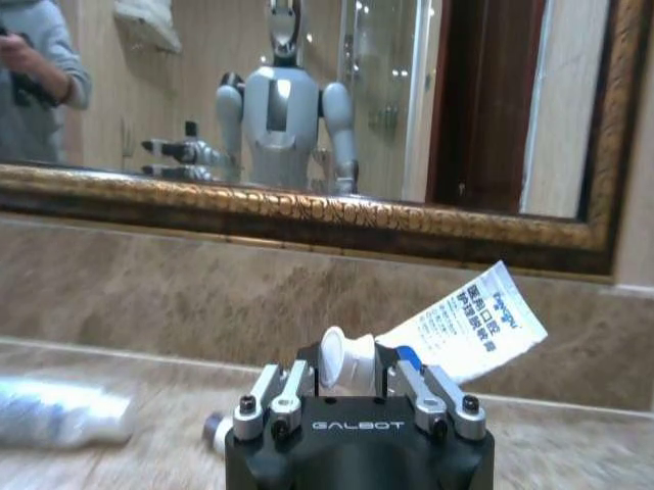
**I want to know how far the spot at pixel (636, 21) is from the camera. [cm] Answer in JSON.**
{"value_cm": 36.4}

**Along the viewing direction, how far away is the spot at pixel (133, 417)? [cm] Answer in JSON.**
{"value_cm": 30.4}

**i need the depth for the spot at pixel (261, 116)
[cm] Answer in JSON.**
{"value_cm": 115.1}

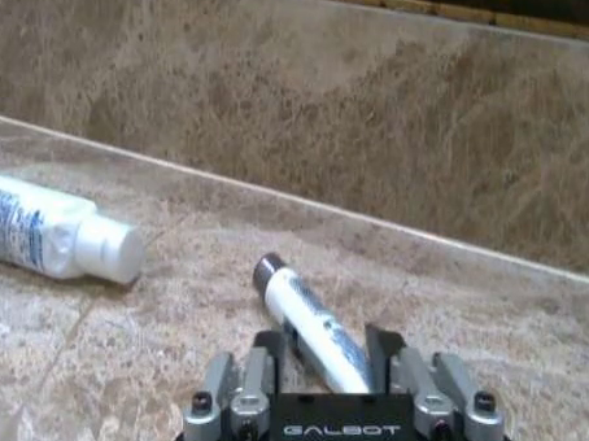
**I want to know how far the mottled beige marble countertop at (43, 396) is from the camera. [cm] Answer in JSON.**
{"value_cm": 19.8}

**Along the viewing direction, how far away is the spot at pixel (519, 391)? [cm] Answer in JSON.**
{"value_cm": 21.8}

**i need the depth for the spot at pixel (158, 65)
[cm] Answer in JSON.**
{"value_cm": 36.5}

